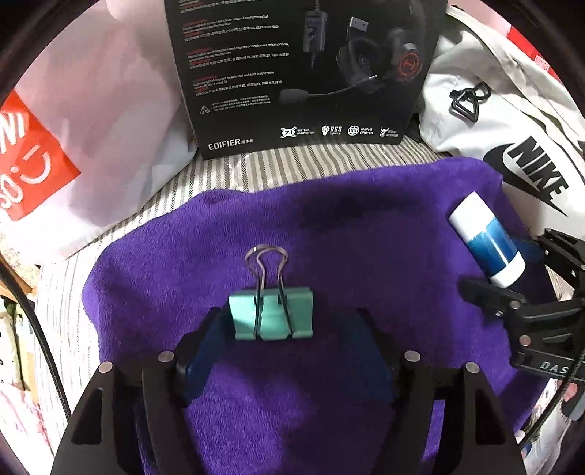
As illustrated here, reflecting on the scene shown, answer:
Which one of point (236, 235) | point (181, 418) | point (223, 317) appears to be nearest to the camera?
point (181, 418)

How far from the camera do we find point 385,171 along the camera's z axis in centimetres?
13.2

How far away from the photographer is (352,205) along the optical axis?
0.448 ft

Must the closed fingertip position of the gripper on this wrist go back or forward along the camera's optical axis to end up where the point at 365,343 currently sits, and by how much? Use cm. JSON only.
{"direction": "back", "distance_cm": 4.4}

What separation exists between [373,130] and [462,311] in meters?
0.18

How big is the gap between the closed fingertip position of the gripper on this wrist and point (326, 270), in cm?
3.3

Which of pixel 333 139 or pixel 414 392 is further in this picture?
pixel 333 139

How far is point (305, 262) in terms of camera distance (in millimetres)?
135

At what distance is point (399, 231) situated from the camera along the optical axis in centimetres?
14.6

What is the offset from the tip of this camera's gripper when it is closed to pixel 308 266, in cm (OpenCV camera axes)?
(1.2, -2.7, 0.4)

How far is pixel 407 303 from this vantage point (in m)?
0.12

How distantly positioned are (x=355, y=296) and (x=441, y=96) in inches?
8.56

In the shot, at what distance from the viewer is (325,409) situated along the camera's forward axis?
9.8cm

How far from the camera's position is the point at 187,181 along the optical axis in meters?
0.17

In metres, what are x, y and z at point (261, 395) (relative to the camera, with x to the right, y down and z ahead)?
(-0.015, 0.075, 0.101)

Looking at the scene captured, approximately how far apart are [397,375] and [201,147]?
207mm

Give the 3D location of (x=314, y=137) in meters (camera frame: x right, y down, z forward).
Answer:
(0.023, -0.108, 0.187)

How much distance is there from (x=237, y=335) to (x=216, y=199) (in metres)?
0.08

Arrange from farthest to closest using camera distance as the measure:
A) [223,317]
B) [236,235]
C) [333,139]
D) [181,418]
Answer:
[333,139]
[236,235]
[223,317]
[181,418]

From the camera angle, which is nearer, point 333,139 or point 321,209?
point 321,209

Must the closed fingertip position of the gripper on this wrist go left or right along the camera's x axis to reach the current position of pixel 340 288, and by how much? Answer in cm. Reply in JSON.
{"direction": "right", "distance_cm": 3.0}

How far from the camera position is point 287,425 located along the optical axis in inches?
3.69

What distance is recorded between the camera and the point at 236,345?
0.11 m

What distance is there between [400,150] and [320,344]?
0.690ft

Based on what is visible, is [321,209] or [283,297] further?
[321,209]

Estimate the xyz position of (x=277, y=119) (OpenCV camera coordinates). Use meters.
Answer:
(-0.010, -0.112, 0.163)

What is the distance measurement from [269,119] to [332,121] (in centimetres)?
5.6
